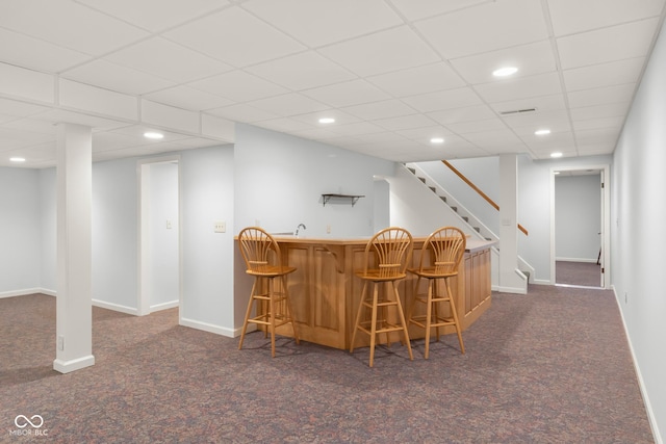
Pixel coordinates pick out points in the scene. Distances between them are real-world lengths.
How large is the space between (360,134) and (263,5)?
3.35 meters

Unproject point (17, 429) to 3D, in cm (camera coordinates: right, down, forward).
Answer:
(-195, 129, 249)

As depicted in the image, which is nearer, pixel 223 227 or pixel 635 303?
pixel 635 303

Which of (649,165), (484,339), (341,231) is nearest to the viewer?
(649,165)

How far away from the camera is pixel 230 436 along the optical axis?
240 cm

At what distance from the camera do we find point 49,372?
11.2ft

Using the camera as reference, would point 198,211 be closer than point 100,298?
Yes

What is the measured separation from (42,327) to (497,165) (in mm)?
8940

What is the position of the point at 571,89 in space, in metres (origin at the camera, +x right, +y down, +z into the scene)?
(2.01, -1.11, 3.39)

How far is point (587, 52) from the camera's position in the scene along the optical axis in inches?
103

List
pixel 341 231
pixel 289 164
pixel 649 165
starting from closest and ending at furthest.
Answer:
pixel 649 165 → pixel 289 164 → pixel 341 231

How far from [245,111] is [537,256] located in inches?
256

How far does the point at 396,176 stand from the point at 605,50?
18.9 ft

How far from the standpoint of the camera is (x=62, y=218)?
134 inches

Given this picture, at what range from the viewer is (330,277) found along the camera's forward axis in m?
4.02

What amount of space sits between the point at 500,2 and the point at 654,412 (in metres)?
2.53

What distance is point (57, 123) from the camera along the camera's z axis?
3.47 metres

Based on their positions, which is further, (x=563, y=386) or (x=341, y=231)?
(x=341, y=231)

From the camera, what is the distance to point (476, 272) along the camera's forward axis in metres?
5.09

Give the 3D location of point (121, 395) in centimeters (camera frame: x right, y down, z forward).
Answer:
(-156, 128, 296)

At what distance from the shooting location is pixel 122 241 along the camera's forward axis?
568cm

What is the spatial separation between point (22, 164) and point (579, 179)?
12.6 metres

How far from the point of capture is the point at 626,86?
329cm
